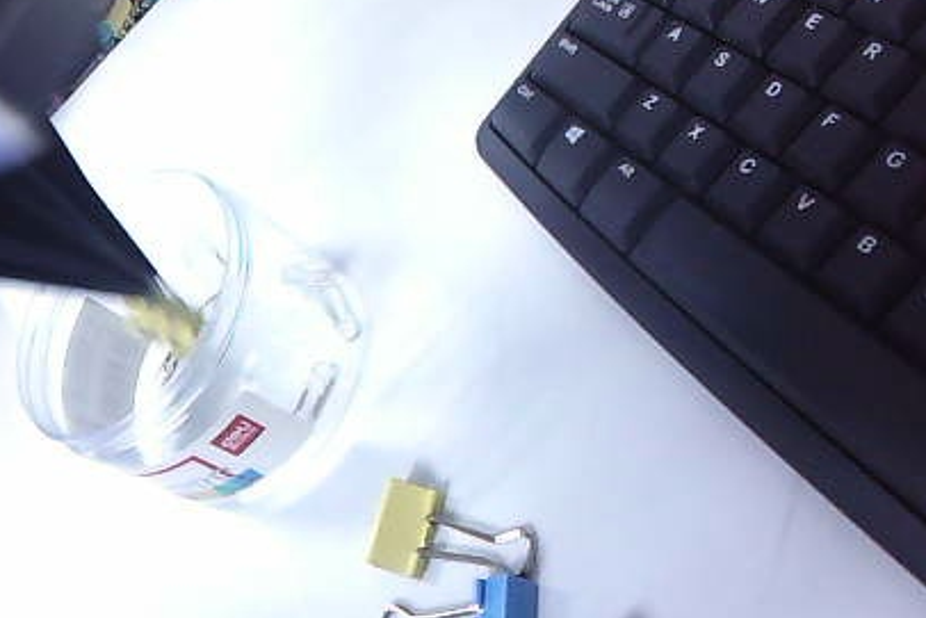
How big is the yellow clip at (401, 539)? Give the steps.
True span ~ 2.6 cm
Opposite edges: (393, 572), (417, 484)
Span in the image = sqrt((417 - 393)**2 + (572 - 484)**2) = 91 px
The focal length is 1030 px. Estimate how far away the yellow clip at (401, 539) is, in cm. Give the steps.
Depth = focal length * true span / span in the image = 1030 * 2.6 / 91 = 29.4 cm
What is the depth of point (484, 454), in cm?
30.4
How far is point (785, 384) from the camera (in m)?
0.240
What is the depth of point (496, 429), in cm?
30.5
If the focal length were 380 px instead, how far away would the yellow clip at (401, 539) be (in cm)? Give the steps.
Depth = focal length * true span / span in the image = 380 * 2.6 / 91 = 10.9 cm
